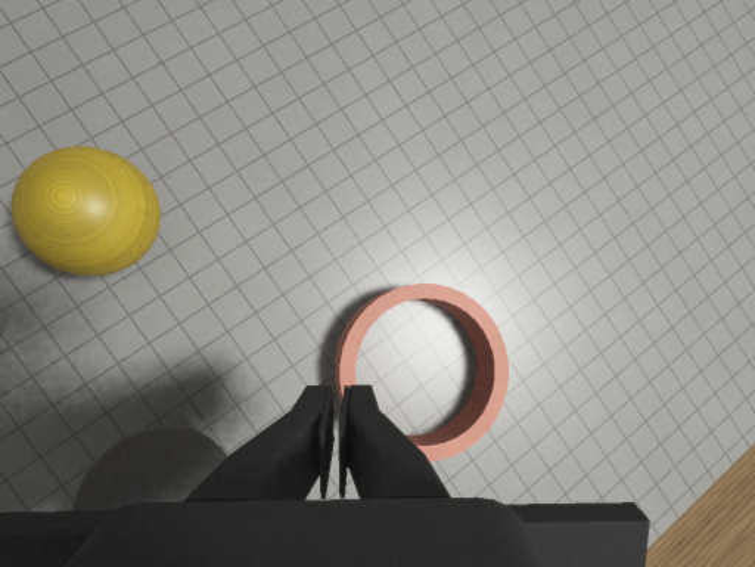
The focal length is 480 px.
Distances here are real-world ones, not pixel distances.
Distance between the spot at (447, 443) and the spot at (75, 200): 204 millimeters
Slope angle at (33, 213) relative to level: 29°
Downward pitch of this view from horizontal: 78°
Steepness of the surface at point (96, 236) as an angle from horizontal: 39°
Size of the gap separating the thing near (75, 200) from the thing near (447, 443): 103 millimeters
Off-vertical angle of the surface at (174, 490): 55°
